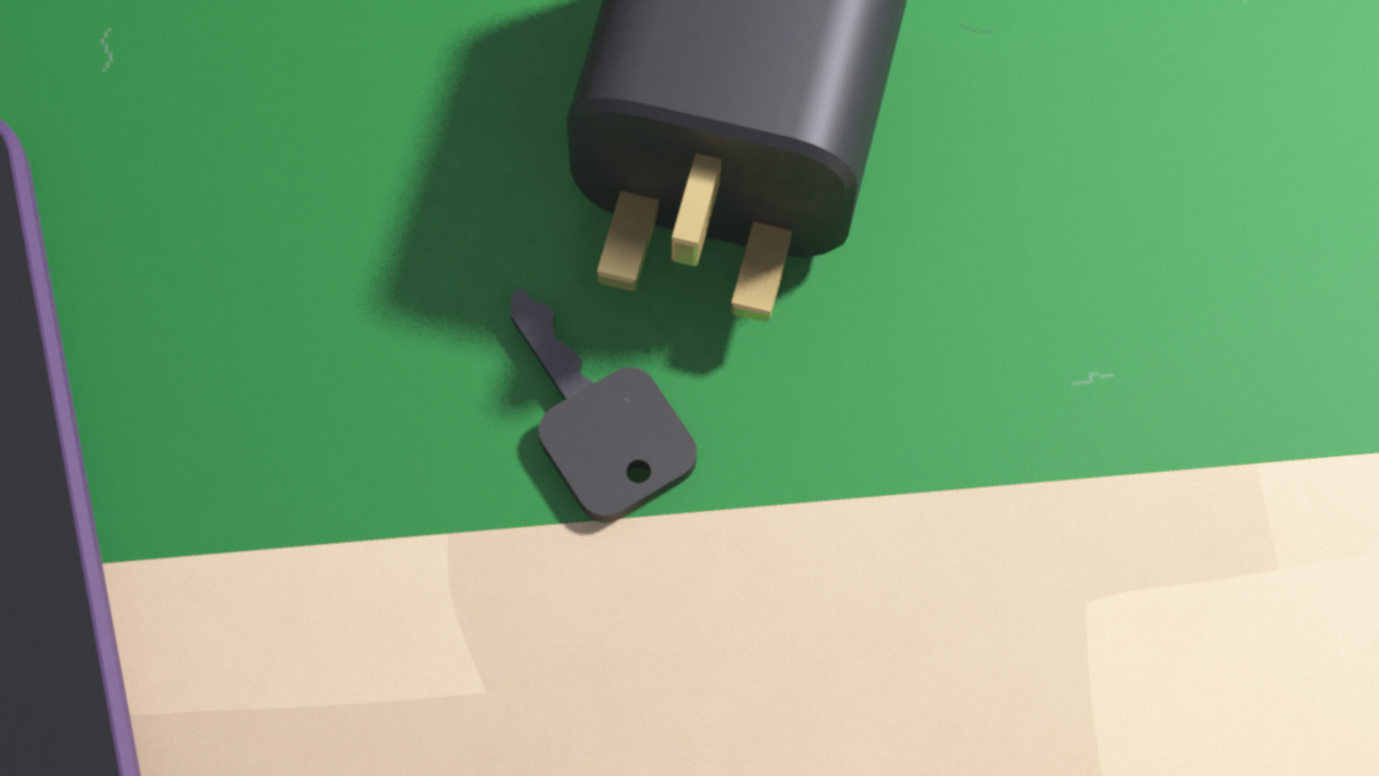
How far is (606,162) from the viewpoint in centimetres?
37.8

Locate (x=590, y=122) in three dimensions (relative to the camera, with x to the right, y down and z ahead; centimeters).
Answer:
(-1.5, -4.1, 36.7)

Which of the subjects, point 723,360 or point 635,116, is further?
point 723,360

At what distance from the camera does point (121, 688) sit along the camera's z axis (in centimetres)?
36.1

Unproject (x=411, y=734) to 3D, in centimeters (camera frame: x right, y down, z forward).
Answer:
(-4.2, 5.3, 36.4)

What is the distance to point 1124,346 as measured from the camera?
390 millimetres

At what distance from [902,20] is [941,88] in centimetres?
1.5

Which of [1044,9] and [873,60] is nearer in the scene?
[873,60]

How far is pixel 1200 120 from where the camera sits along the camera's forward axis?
0.405 meters

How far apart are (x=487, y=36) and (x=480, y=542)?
3.58 inches

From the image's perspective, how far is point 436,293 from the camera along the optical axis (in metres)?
0.391

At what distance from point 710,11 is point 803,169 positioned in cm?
2.8

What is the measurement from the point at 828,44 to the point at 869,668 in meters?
0.096

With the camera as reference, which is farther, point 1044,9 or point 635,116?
point 1044,9

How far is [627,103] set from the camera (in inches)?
14.19

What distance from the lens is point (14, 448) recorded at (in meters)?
0.371

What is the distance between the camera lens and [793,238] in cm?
38.6
